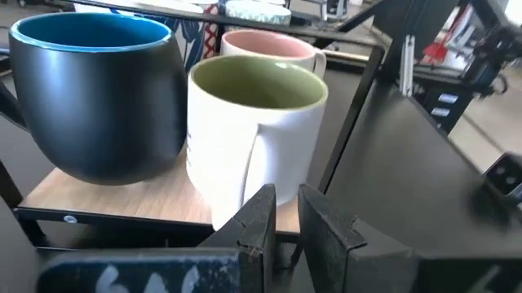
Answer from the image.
The olive-lined mug: nearer than 3 centimeters to the end effector's fingertips? Yes or no?
no
